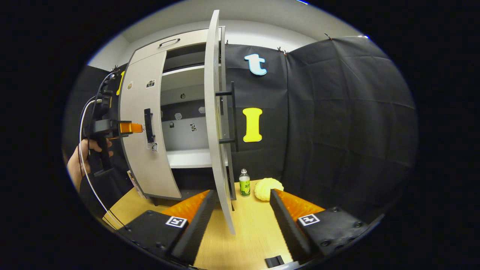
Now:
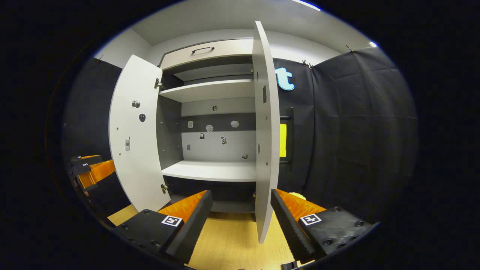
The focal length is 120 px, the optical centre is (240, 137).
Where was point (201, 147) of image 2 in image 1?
[171, 135]
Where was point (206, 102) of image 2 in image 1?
[175, 91]
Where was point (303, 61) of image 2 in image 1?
[278, 48]
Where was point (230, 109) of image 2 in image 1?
[197, 95]
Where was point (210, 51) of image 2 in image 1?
[176, 42]
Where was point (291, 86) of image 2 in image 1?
[264, 71]
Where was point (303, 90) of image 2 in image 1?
[277, 74]
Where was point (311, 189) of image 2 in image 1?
[289, 174]
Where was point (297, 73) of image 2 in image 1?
[270, 59]
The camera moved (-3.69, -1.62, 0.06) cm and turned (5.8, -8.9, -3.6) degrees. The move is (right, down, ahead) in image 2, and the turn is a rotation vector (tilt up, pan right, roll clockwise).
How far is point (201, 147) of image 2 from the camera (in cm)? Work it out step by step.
Same point in image 1: (171, 135)
Lens distortion: too large to triangulate
Depth ≈ 36.1 cm
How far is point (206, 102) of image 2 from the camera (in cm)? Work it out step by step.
Same point in image 1: (175, 91)
Lens distortion: too large to triangulate
Depth ≈ 34.9 cm
